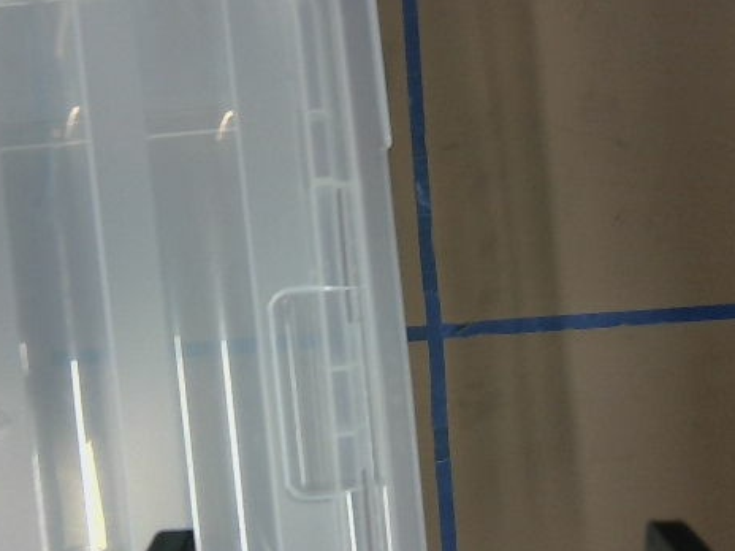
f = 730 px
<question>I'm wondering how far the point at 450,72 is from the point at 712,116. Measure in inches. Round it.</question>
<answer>Roughly 7 in.</answer>
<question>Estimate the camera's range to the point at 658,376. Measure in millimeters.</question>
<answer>The point at 658,376 sits about 477 mm away.</answer>
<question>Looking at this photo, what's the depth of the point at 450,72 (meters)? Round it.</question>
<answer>0.47 m.</answer>
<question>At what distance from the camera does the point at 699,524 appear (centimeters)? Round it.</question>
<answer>I'd say 48 cm.</answer>
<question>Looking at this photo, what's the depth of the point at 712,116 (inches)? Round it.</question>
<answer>19 in from the camera.</answer>
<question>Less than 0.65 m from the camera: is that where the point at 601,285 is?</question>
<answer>yep</answer>
